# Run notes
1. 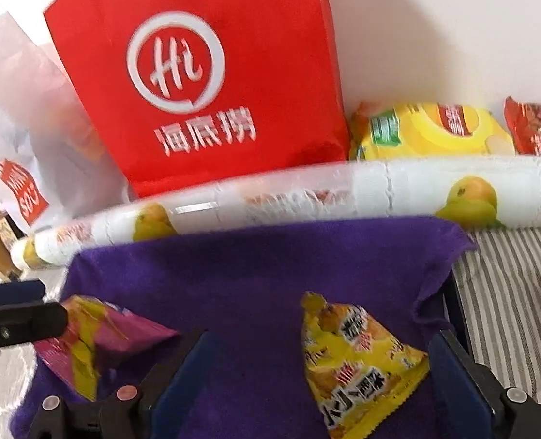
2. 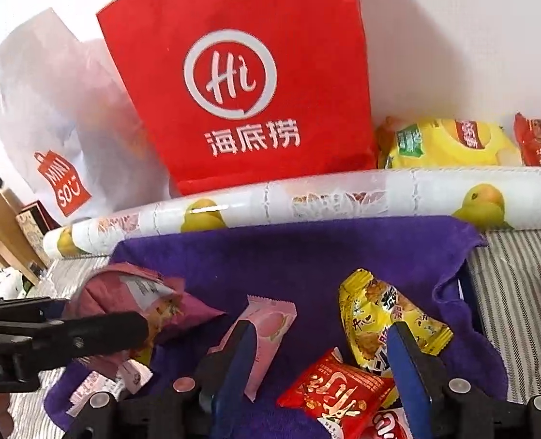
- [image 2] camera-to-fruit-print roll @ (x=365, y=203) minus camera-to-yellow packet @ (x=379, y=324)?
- 7.3cm farther.
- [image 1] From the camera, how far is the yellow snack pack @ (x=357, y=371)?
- The depth is 12.3cm.
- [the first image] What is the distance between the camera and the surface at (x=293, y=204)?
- Close to 20.4cm.
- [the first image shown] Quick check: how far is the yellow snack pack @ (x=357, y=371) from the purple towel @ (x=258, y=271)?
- Approximately 11.1cm.
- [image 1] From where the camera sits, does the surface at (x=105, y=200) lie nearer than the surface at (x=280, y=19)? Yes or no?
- No
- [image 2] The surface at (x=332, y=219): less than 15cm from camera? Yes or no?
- No
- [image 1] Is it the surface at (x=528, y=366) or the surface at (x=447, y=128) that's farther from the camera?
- That's the surface at (x=447, y=128).
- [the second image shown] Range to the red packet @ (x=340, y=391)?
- It's about 14.1cm away.
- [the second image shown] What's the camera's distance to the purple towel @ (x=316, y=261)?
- Maybe 24.2cm.
